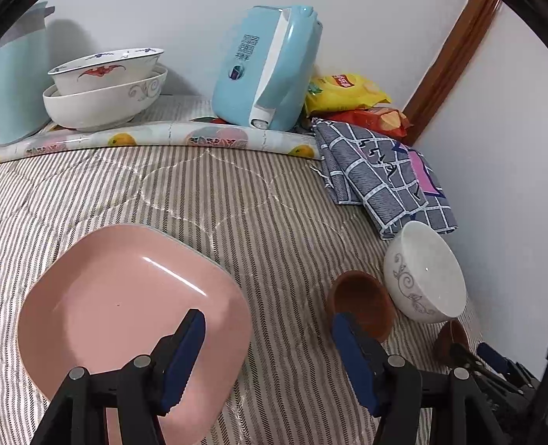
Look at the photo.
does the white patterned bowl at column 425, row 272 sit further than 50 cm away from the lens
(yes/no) No
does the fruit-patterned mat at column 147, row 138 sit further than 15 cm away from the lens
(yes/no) Yes
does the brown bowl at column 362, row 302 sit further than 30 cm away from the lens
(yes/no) No
